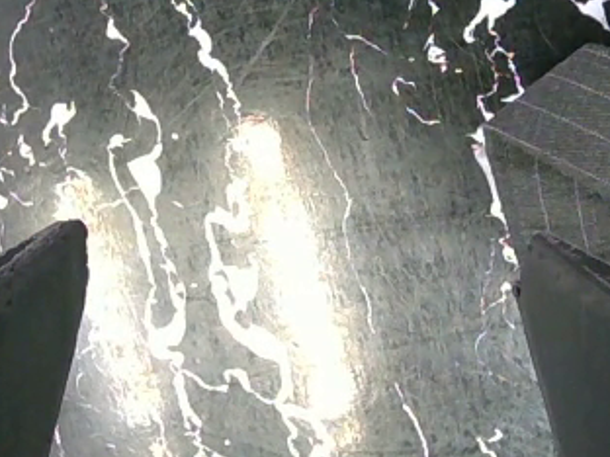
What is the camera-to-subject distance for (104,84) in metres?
0.323

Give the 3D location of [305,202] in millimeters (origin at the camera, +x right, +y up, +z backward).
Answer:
(0, 11, -310)

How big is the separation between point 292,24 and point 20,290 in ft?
0.646

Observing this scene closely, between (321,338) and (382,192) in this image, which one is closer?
(382,192)

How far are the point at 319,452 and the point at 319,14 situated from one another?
186 mm

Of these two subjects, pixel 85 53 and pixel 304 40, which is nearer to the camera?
pixel 304 40

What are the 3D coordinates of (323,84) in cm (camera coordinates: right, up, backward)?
(0.7, 5.6, -29.4)

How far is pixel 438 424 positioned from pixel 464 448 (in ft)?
0.045

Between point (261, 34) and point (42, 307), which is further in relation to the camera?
point (261, 34)

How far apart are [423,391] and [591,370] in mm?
208

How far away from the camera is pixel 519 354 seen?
0.988 ft

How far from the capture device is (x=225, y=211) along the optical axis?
322 mm

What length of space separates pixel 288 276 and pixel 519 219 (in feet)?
0.348

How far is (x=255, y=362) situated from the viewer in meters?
0.339

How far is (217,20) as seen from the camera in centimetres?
29.9

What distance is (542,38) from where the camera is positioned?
26.4cm

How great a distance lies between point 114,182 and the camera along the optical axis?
0.335 metres

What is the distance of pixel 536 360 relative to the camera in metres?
0.143

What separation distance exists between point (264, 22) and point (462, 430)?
0.595ft

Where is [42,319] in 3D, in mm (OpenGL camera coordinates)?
(-43, -15, -128)

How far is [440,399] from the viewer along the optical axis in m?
0.317

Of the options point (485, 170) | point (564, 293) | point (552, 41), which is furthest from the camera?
point (485, 170)

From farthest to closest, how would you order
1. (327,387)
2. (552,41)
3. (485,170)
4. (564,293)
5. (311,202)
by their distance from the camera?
1. (327,387)
2. (311,202)
3. (485,170)
4. (552,41)
5. (564,293)
